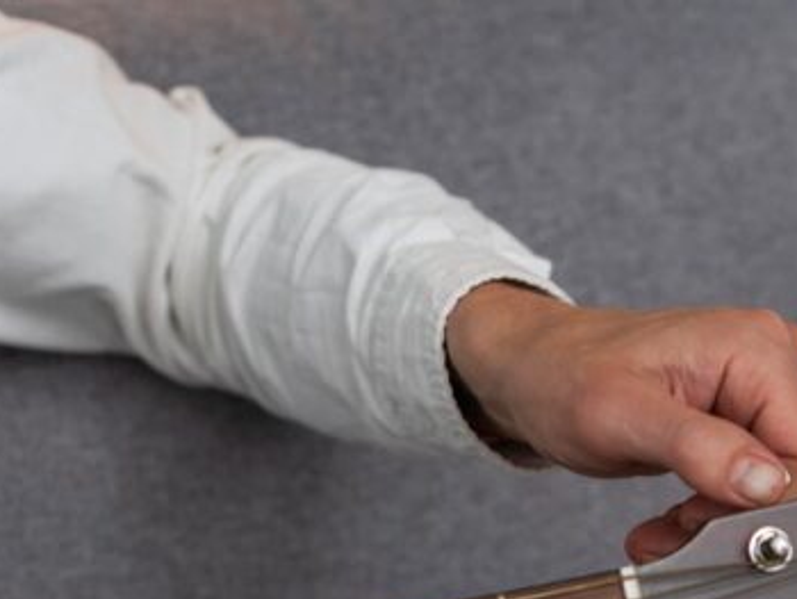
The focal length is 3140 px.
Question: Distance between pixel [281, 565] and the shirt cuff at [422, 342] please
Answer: 0.192 metres

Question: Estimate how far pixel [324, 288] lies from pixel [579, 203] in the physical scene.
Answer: 0.197 metres

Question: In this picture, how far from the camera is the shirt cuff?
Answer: 1.032 metres

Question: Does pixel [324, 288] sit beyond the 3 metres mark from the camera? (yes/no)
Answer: No

